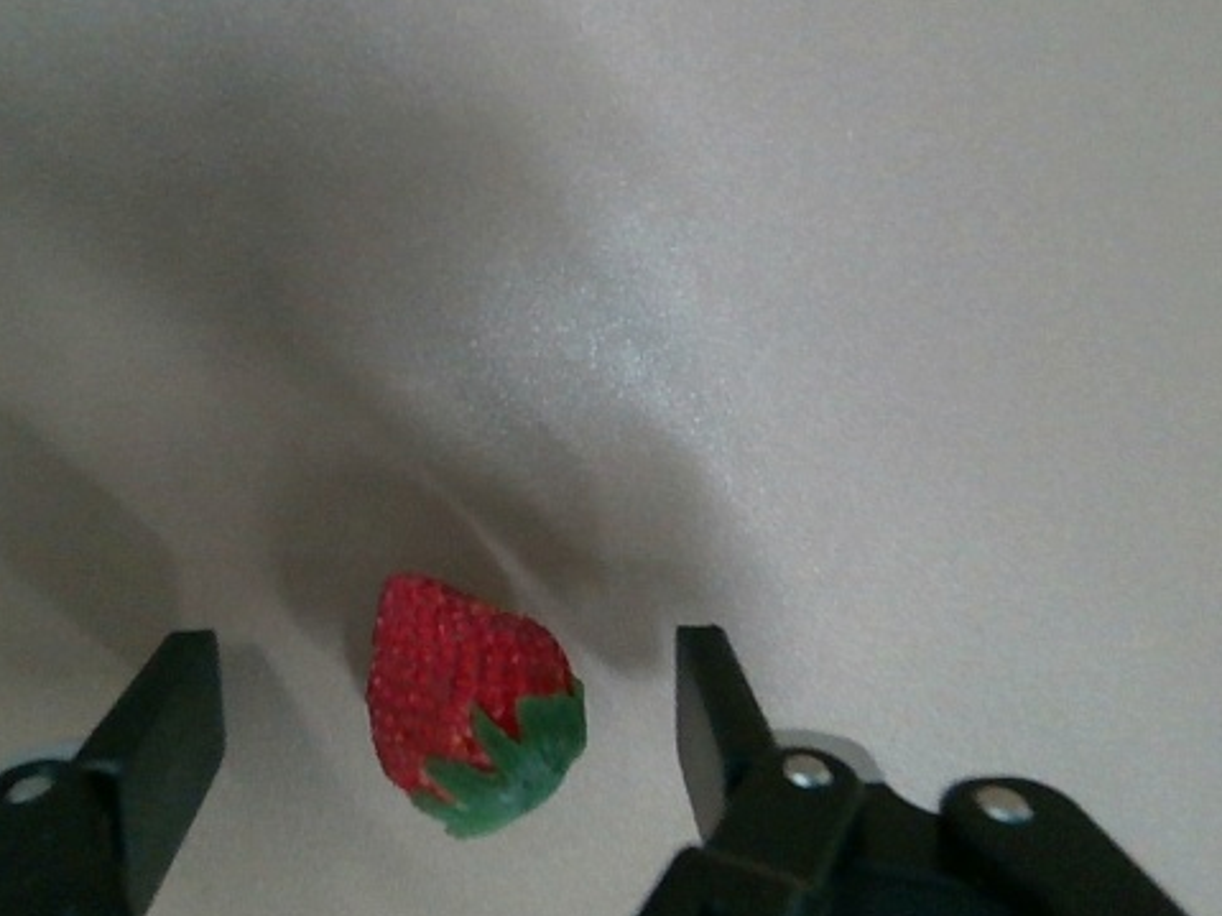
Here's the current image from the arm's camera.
The small red strawberry is roughly 1.2 inches across.
